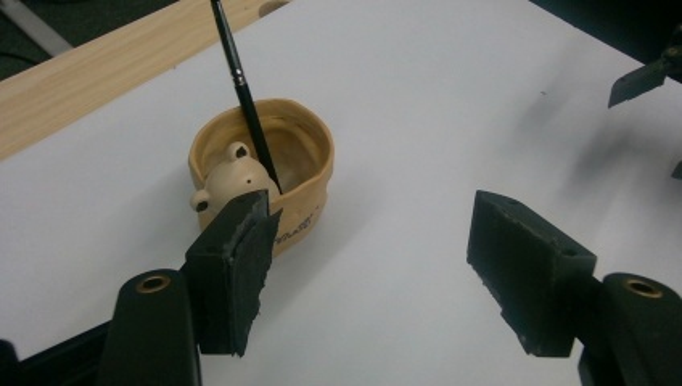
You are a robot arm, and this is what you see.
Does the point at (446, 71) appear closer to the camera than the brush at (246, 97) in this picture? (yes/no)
No.
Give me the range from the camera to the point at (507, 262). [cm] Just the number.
8.3
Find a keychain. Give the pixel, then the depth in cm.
No keychain in this image.
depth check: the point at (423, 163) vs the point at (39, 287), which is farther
point at (423, 163)
